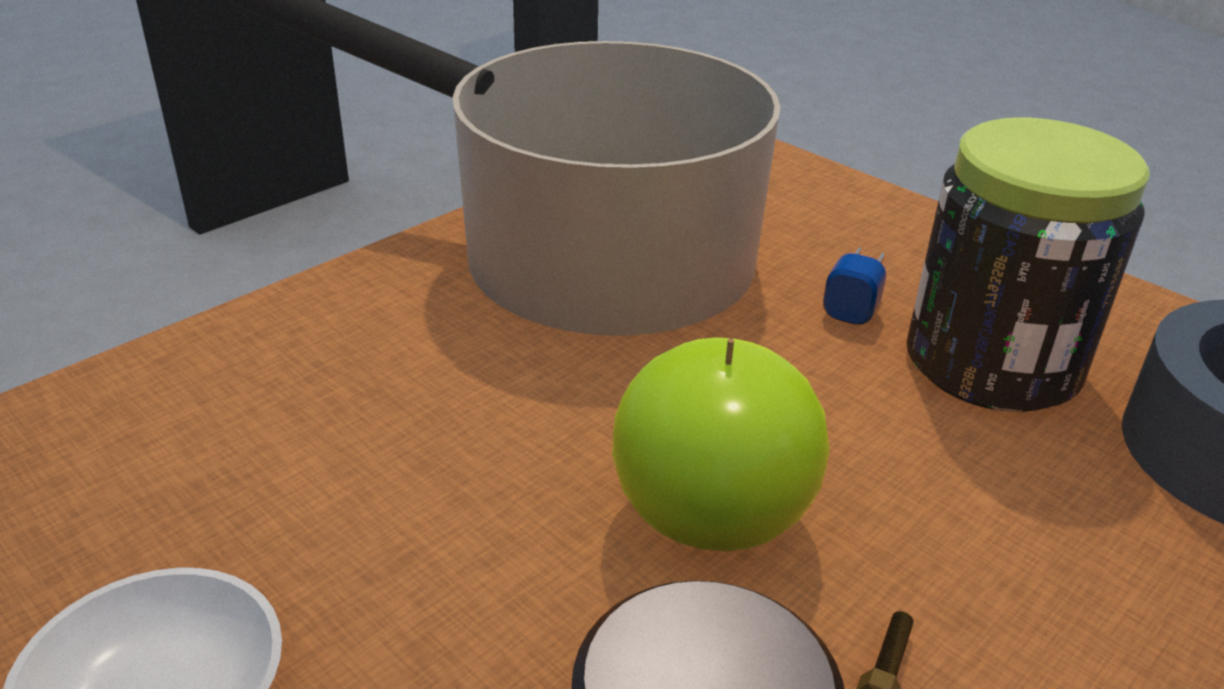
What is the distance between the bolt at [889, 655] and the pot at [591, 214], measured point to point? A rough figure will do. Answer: Roughly 238 mm.
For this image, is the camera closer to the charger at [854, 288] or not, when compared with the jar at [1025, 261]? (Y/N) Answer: N.
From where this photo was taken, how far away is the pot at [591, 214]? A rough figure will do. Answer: Roughly 494 mm.
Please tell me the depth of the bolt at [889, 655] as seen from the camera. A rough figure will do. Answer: Roughly 363 mm.
